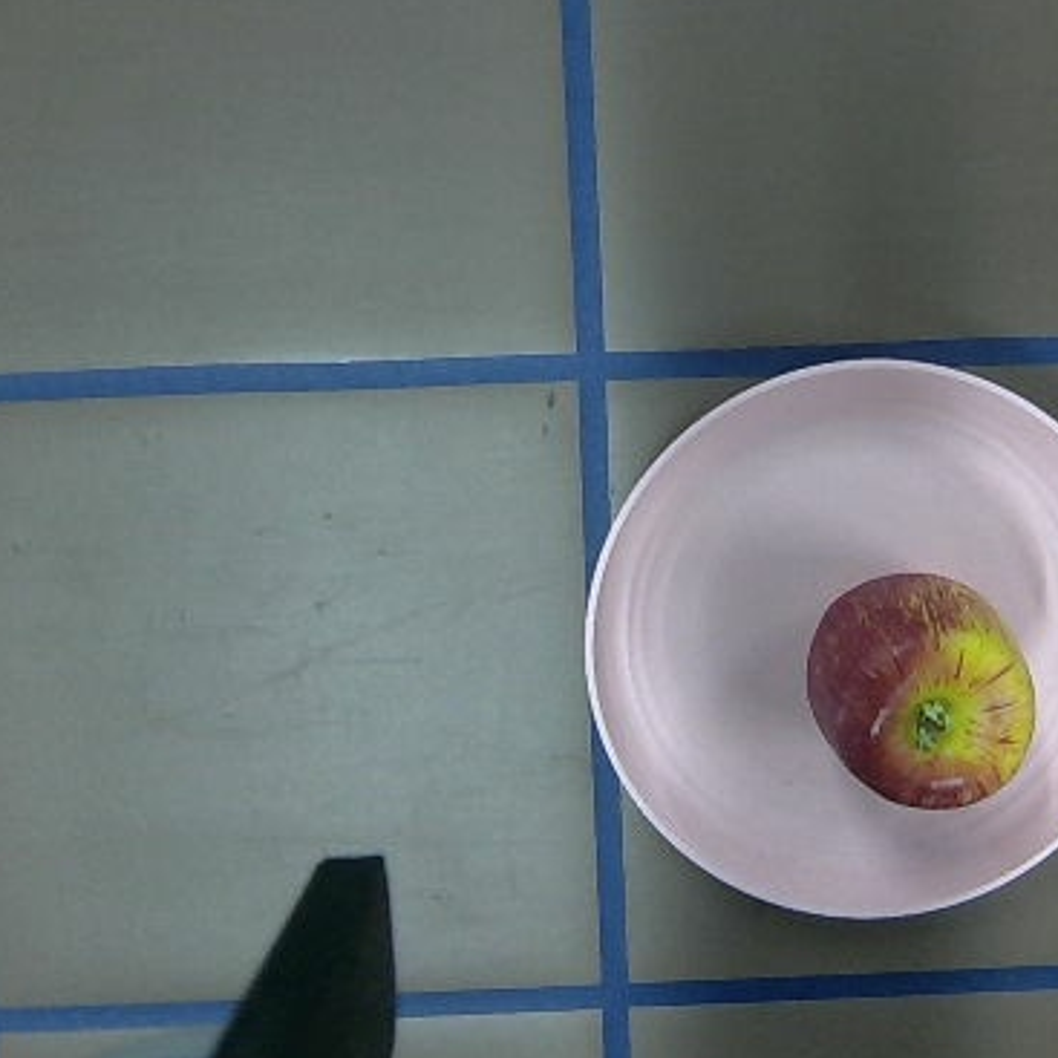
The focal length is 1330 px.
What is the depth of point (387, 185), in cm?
46.1
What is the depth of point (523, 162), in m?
0.461
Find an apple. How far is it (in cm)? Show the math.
Position in the image: (918, 673)
Endpoints: (921, 575), (921, 805)
Size in the image = 805 - 575 = 230 px
Real size ≈ 7.3 cm
Distance from the camera = focal length · real size / size in the image = 1330 · 7.3 / 230 = 42.2 cm
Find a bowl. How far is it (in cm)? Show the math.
Position in the image: (834, 477)
Endpoints: (872, 361), (872, 918)
Size in the image = 918 - 361 = 557 px
Real size ≈ 19.7 cm
Distance from the camera = focal length · real size / size in the image = 1330 · 19.7 / 557 = 47.0 cm
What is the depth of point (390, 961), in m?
0.149
